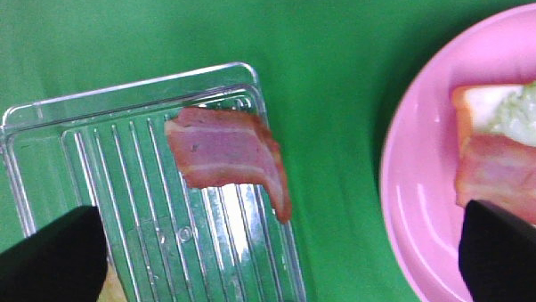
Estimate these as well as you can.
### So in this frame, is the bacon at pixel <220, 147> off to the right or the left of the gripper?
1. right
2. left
2

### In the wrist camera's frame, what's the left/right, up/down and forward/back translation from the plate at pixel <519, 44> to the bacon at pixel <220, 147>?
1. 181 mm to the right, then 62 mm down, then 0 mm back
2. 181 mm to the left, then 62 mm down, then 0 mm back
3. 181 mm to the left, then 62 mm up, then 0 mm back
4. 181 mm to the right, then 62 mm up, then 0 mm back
2

